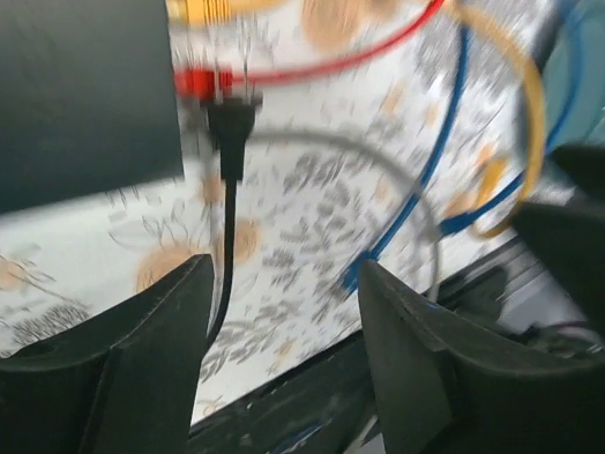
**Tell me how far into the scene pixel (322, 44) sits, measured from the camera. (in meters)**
About 0.254 m.

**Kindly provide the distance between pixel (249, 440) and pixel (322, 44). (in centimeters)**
Close to 27.5 cm.

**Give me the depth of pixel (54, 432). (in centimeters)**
Approximately 5.5 cm.

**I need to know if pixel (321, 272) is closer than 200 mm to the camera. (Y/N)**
N

